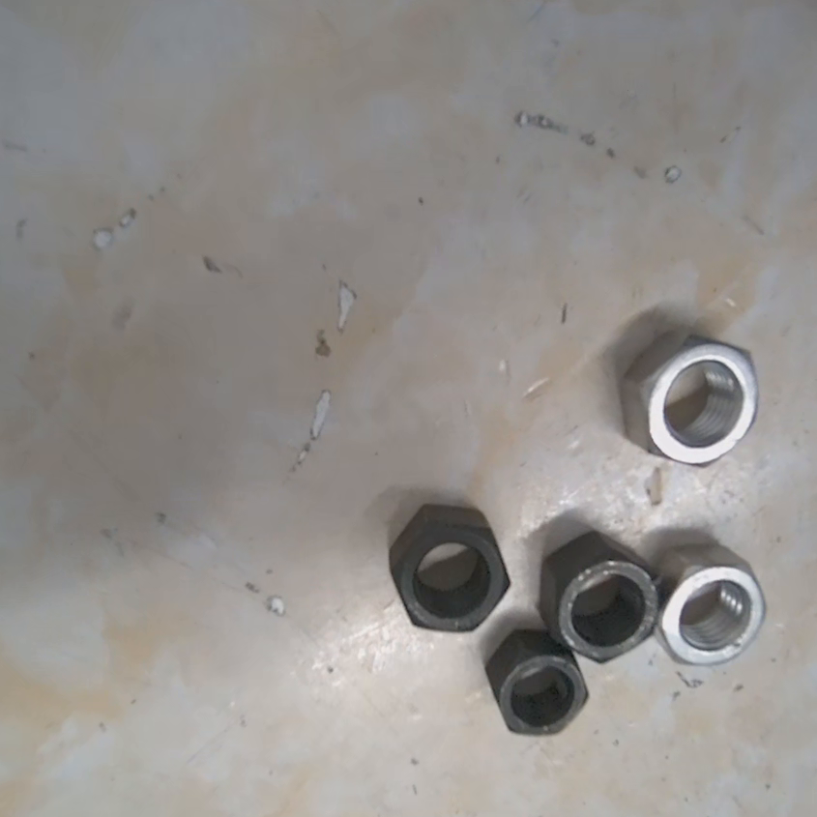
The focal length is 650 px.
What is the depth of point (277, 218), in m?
0.126
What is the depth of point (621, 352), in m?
0.139
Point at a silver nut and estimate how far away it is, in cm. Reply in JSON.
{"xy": [684, 423], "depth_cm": 14.4}
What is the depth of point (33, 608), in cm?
14.6
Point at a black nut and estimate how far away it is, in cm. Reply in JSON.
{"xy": [452, 593], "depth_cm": 14.8}
